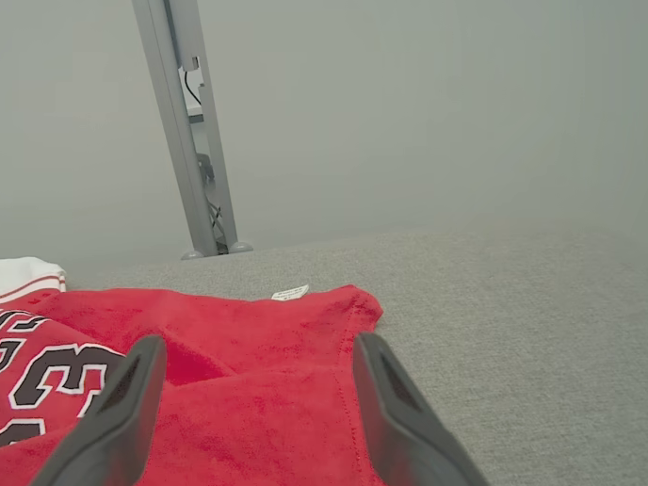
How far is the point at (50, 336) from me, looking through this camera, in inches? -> I'd say 9.5in.
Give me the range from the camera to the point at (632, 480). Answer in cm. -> That's 18.7cm.
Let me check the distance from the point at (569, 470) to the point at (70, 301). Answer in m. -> approx 0.284m
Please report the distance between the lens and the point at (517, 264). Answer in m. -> Depth: 0.357m.
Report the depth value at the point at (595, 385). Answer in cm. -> Roughly 23.6cm from the viewpoint.
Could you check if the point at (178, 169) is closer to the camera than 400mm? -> no
